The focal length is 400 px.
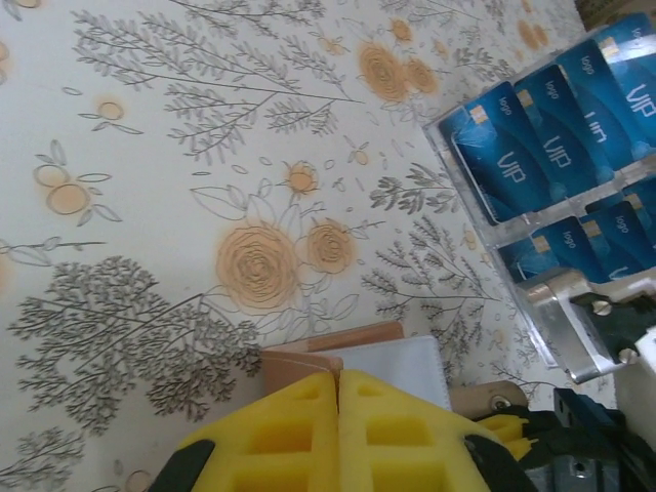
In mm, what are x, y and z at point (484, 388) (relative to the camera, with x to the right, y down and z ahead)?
(82, 76, 213)

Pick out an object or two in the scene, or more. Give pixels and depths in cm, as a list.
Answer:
- credit cards (554, 142): 26.7 cm
- card holder (394, 354): 16.4 cm

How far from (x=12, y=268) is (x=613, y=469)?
0.217m

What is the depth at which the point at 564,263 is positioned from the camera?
0.272 m

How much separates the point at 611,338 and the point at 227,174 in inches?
6.67

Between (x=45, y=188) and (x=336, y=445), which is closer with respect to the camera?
(x=336, y=445)

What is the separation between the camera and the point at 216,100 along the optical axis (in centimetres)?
19.3

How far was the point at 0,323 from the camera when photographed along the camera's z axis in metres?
0.125

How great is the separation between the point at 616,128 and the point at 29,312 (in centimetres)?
33.5

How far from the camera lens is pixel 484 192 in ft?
0.929

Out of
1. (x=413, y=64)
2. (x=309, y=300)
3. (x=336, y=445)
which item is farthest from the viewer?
(x=413, y=64)

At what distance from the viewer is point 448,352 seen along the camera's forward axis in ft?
0.771

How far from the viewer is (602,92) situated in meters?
0.264

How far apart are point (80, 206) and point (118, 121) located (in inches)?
1.60

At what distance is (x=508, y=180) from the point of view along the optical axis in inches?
10.83

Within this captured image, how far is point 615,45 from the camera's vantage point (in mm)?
263

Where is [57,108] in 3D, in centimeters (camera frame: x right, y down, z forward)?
(-10.5, -5.3, 15.2)

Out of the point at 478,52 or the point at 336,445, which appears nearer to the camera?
the point at 336,445
